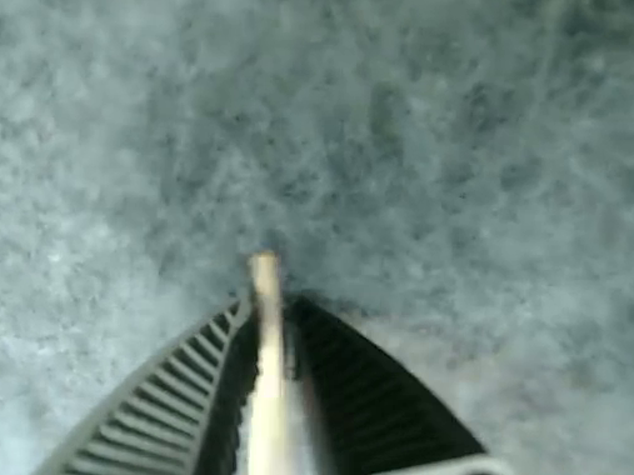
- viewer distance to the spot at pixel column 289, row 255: 12 centimetres.
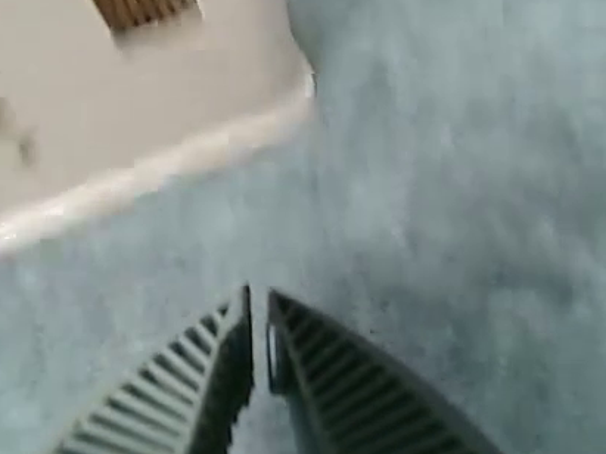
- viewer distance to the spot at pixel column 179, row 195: 20 centimetres.
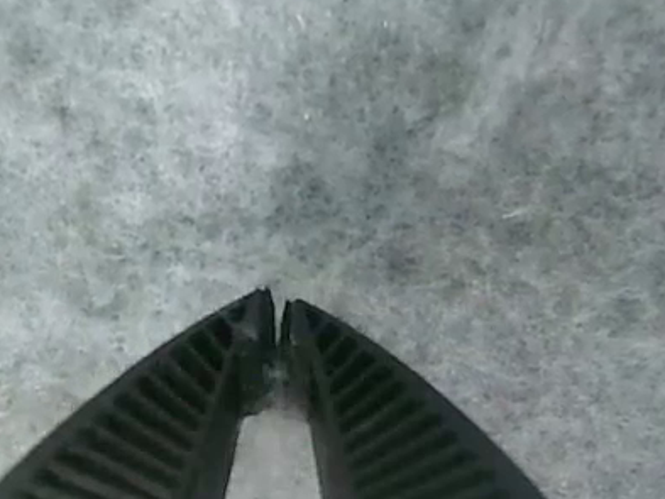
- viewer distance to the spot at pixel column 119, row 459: 9 centimetres.
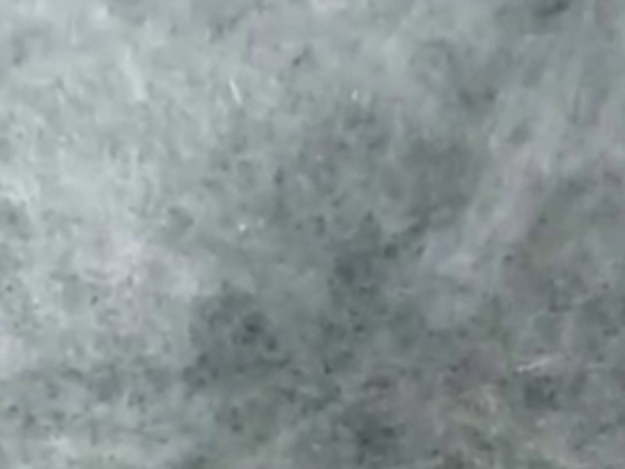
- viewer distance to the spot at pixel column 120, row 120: 12 centimetres.
